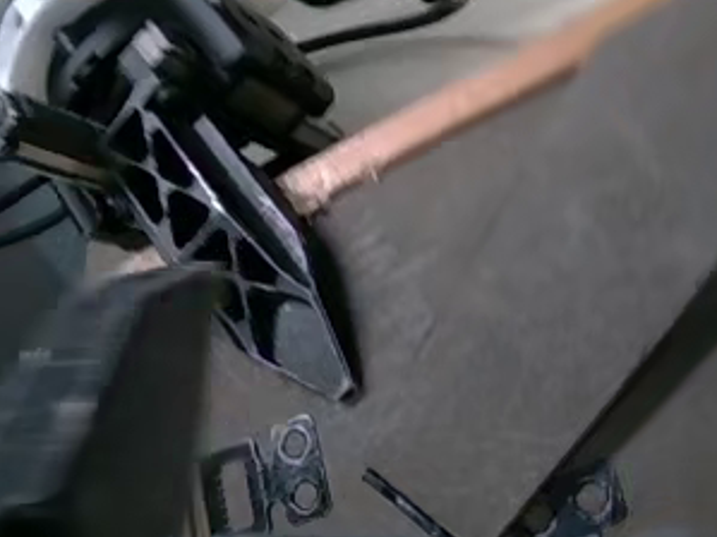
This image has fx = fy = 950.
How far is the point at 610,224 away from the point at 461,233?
~2.9 centimeters.
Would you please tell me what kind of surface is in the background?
It is a plain, dull grey surface with some faint marks.
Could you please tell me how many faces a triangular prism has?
A triangular prism has five faces.
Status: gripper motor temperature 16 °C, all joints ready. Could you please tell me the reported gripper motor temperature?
16 °C
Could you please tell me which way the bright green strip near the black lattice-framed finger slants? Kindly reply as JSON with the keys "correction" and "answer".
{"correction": "The strip is orange-brown, not bright green.", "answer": "It slants up towards the top right."}
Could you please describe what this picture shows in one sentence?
A black gripper finger with a ribbed, lattice-like frame is seen close up beside a long orange-brown strip, with small dark bracket-like parts with round holes on a grey surface.
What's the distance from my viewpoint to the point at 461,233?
~18.0 centimeters.
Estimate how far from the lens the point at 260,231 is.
~19.5 centimeters.
